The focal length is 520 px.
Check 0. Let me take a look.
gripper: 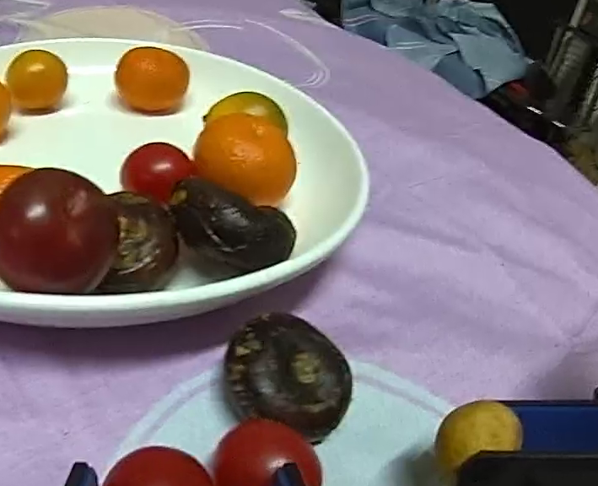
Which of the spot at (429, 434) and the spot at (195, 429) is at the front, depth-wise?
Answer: Going with the spot at (195, 429).
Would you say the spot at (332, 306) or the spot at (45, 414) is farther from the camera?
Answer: The spot at (332, 306), by depth.
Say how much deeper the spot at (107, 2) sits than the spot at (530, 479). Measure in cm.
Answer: The spot at (107, 2) sits 34.4 centimeters further back.
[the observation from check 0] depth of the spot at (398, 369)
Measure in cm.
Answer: About 19.5 centimeters.
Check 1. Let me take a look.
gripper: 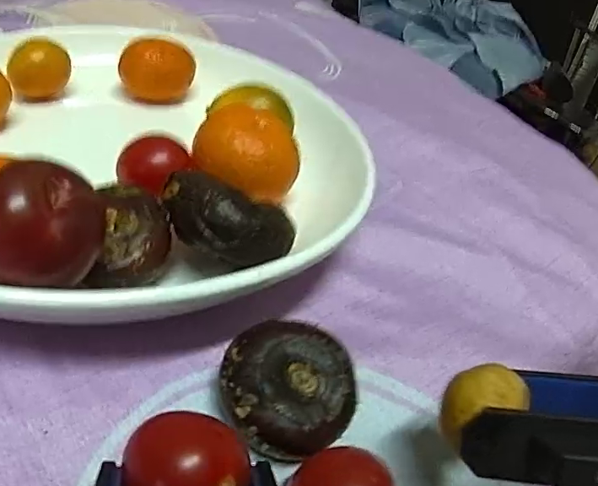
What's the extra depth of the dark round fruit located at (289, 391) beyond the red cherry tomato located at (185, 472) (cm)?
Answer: by 4.4 centimeters
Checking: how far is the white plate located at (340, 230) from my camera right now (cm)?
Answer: That's 17.9 centimeters.
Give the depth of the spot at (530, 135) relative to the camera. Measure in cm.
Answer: Close to 47.1 centimeters.
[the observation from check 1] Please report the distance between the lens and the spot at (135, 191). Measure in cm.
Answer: Looks like 17.2 centimeters.
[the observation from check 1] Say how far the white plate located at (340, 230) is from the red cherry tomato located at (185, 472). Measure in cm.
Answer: ~10.3 centimeters
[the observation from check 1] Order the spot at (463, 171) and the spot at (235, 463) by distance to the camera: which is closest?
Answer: Looks like the spot at (235, 463).
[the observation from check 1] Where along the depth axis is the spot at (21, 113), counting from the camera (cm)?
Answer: Roughly 25.3 centimeters.
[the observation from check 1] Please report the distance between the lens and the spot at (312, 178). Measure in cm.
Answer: 25.3 centimeters from the camera.
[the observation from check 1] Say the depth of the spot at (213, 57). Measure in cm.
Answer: I'd estimate 31.4 centimeters.
